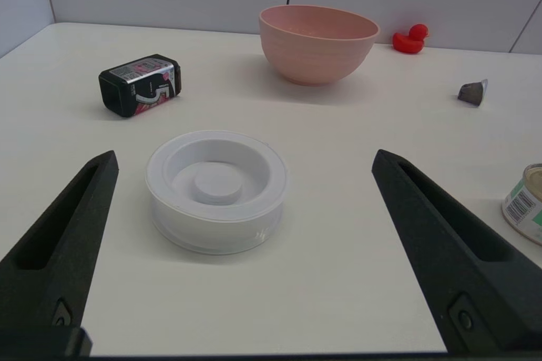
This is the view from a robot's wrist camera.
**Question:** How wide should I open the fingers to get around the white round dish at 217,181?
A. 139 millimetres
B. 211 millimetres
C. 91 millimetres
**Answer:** C

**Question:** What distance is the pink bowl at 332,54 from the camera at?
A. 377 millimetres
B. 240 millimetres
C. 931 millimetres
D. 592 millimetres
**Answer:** A

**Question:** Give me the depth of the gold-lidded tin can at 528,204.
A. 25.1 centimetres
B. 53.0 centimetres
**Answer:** A

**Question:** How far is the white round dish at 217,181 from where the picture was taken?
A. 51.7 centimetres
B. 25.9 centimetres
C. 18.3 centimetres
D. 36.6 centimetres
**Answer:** B

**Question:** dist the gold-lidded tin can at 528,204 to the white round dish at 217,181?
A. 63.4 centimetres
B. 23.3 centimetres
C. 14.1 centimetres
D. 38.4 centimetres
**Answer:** B

